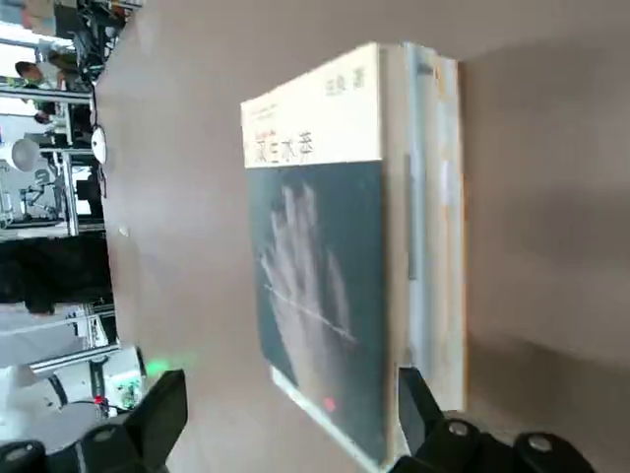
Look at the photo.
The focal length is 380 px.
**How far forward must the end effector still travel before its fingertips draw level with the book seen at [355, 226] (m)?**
0.042

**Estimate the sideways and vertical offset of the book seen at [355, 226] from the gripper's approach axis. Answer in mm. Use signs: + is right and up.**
[28, 56]

